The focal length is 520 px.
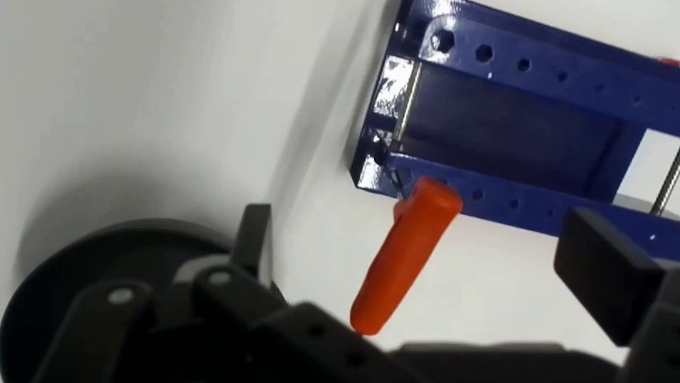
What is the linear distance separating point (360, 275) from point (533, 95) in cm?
15.8

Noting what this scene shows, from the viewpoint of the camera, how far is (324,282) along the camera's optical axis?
353 mm

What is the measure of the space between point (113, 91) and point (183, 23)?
5.8cm

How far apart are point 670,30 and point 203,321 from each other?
1.152 feet

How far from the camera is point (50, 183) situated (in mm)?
318

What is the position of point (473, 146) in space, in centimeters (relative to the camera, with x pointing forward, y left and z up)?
(32.6, -8.2, 2.8)

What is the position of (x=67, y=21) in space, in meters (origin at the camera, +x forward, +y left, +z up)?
(0.296, 0.156, 0.097)

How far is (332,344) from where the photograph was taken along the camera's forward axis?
8.2cm

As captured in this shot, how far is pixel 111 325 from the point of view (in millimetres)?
91

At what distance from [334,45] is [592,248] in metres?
0.213

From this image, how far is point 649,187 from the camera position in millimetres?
359

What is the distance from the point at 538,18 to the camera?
0.321 m

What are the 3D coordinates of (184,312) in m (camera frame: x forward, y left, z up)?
(0.104, 0.031, -0.024)

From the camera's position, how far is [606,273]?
133 millimetres

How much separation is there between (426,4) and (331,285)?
18.7cm

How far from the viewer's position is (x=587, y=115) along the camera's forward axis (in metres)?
0.327

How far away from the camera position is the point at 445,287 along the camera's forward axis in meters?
0.361

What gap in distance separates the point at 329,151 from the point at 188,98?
0.092m
